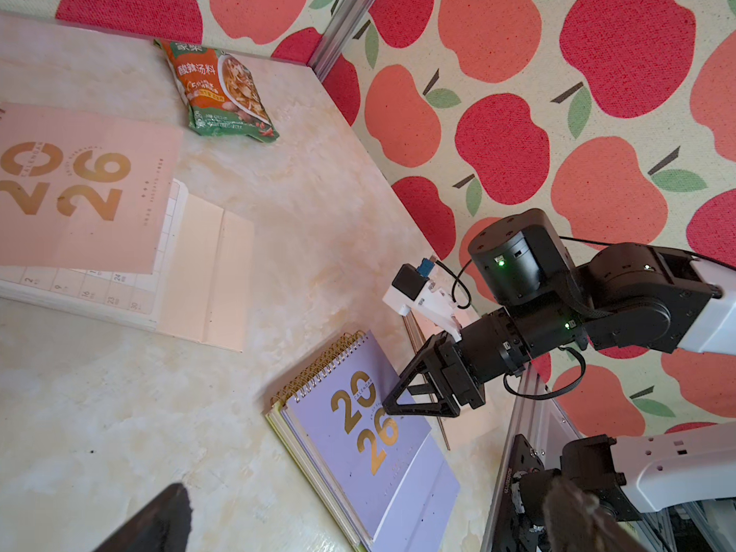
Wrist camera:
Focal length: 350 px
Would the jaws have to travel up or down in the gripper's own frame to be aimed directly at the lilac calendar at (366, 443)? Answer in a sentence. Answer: To aim directly at the lilac calendar at (366, 443), the end effector must shift, in its own frame, down.
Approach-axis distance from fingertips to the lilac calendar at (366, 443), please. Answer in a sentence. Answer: For the fingertips to be even with the lilac calendar at (366, 443), the arm must advance 18.7 centimetres.
